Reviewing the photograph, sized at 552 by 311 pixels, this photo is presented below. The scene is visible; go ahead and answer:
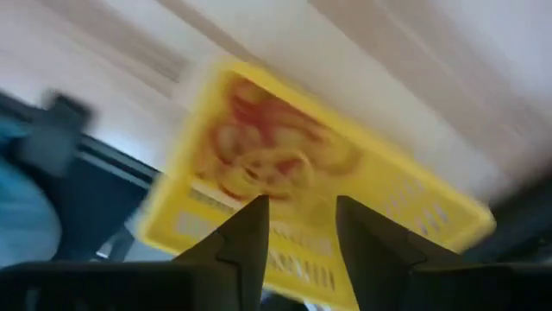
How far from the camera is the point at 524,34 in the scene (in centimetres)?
14.6

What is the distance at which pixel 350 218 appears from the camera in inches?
3.55

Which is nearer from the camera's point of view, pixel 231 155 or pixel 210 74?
pixel 210 74

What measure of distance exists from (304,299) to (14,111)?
21.7 cm

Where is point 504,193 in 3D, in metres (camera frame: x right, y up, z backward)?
(0.169, -0.027, -0.207)

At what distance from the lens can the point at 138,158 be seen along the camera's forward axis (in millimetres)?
191

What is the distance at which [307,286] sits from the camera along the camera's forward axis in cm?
18.8

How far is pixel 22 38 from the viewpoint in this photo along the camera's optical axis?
14.8cm

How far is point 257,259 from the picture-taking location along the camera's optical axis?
3.10 inches

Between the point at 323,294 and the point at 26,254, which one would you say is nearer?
the point at 323,294

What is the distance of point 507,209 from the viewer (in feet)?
0.68

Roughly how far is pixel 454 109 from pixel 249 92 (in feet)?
0.41

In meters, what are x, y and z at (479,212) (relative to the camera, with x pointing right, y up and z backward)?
(0.101, -0.028, -0.140)

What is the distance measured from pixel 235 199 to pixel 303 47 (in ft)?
0.35

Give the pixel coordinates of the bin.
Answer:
(259,164)

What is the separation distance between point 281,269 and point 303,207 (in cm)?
4.7

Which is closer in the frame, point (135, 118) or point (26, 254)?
point (135, 118)

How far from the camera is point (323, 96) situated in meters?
0.17
